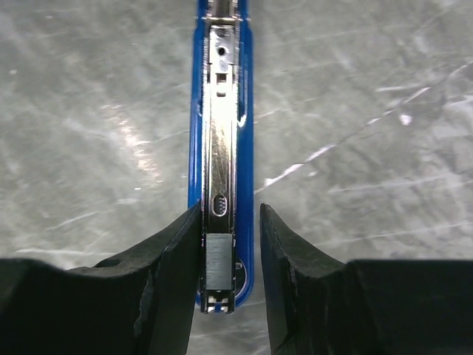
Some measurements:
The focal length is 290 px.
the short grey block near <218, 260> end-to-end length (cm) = 2.5
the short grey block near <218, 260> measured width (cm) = 1.2
